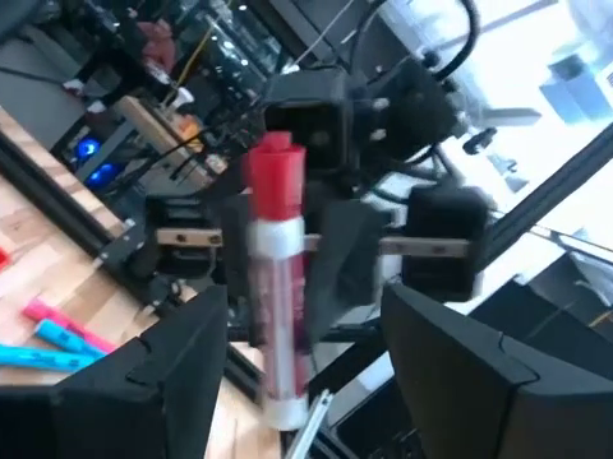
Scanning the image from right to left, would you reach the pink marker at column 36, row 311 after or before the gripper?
After

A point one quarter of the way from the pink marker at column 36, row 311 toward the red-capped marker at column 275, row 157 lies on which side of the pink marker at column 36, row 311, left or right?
Right

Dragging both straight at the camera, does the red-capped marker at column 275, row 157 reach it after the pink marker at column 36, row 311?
No

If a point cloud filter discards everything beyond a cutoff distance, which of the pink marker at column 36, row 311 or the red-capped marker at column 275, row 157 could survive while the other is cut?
The red-capped marker

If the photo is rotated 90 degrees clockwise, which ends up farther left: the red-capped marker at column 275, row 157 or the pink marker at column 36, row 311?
The pink marker

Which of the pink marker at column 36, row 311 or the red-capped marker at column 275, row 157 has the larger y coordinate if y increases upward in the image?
The red-capped marker

